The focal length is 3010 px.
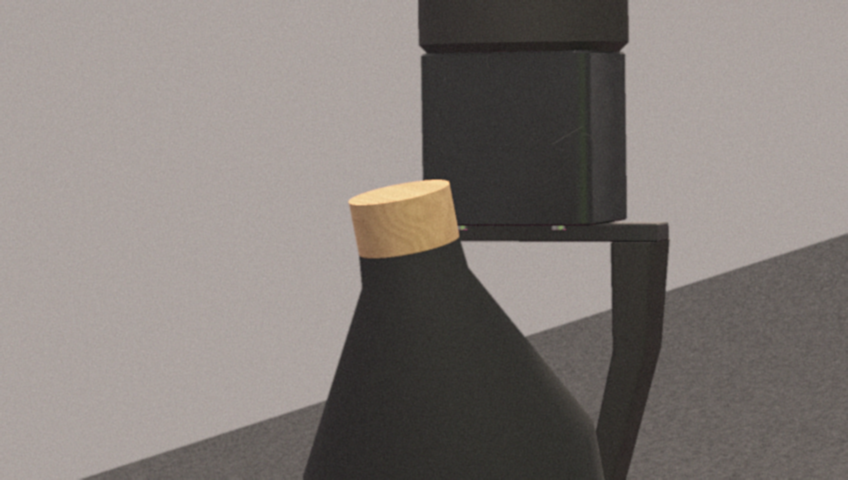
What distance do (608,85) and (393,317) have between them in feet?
0.54

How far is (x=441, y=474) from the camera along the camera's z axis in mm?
853

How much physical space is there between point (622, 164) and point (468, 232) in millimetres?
57

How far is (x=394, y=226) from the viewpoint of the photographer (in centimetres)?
86.8

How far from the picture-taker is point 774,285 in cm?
604.3

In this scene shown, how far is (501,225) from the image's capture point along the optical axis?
3.241 ft

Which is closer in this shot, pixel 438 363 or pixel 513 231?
pixel 438 363

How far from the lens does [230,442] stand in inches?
219.94

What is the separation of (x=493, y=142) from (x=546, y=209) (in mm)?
28

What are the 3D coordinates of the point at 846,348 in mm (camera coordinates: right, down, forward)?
(758, 195, 5403)

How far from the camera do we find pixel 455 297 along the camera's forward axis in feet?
2.86

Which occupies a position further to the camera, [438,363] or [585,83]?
[585,83]

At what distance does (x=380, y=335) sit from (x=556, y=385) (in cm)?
5.5

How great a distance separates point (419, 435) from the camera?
85.7 centimetres

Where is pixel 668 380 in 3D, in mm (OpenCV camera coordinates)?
(440, 253, 5418)

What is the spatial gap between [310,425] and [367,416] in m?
4.75

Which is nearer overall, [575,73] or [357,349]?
[357,349]

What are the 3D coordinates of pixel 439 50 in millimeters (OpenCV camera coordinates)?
(5, -62, 990)

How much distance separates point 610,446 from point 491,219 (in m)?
0.09

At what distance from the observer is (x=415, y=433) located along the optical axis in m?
0.86

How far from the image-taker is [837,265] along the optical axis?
20.072 ft
